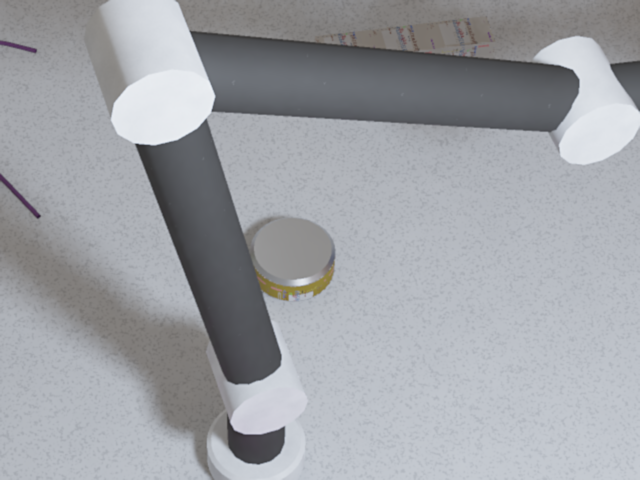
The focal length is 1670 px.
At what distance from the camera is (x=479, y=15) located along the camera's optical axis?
1.906 metres

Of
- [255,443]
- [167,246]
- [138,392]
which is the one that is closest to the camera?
[255,443]

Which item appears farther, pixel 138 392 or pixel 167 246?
pixel 167 246

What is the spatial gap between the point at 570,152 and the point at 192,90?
14.27 inches

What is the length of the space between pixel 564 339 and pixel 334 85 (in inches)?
22.77

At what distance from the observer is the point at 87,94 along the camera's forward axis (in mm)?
1813

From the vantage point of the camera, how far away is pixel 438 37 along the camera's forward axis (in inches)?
69.25

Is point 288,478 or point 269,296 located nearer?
point 288,478

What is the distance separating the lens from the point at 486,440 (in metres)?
1.565

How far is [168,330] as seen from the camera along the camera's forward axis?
1628 mm

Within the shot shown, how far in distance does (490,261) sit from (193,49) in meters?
0.680

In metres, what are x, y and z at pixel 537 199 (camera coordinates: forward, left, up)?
(1.744, -0.227, 0.042)

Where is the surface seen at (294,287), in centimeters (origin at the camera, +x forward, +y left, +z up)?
(163.0, 2.5, -4.6)

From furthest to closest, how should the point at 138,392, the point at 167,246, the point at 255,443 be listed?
the point at 167,246
the point at 138,392
the point at 255,443

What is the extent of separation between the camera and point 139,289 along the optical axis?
1.657m

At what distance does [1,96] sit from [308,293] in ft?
1.397

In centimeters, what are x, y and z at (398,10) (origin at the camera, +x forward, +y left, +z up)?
(190.6, -9.0, 26.2)

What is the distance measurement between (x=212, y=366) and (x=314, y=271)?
232 mm

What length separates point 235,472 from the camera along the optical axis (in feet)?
4.906

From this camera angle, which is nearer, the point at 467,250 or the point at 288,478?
the point at 288,478

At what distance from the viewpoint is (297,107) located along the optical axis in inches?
44.98

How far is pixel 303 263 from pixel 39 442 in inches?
12.14

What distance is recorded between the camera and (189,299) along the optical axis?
1.652m
